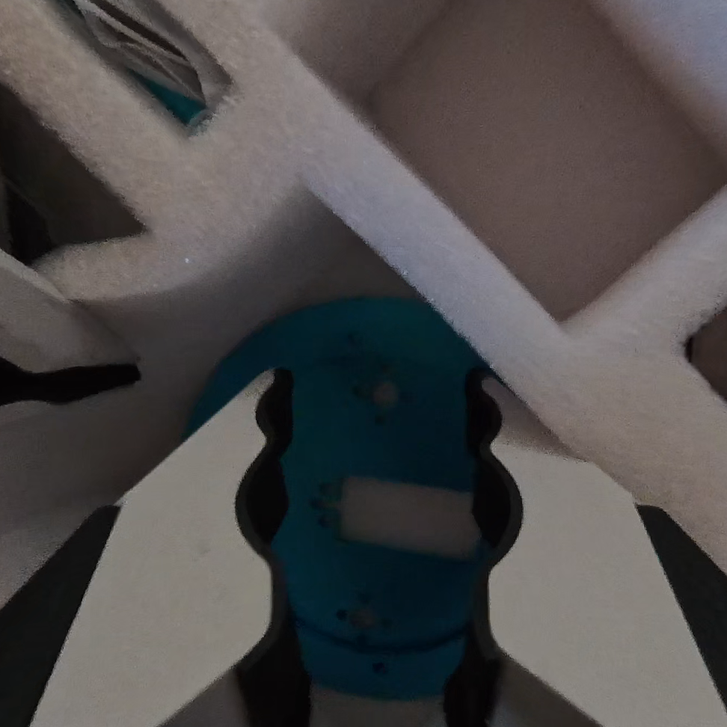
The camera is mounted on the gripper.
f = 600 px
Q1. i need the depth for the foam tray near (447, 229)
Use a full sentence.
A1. The distance between the lens and the foam tray near (447, 229) is 10.4cm.

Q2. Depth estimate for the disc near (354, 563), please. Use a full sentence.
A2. In camera coordinates, the disc near (354, 563) has a depth of 17.7cm.

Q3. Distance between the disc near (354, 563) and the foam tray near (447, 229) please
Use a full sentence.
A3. The 3D distance between the disc near (354, 563) and the foam tray near (447, 229) comes to 11.2cm.

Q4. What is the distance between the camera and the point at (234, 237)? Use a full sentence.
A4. From the look of it, the point at (234, 237) is 11.4cm from the camera.

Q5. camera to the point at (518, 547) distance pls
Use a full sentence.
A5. The range from the camera to the point at (518, 547) is 8.1cm.

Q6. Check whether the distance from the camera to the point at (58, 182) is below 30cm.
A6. Yes

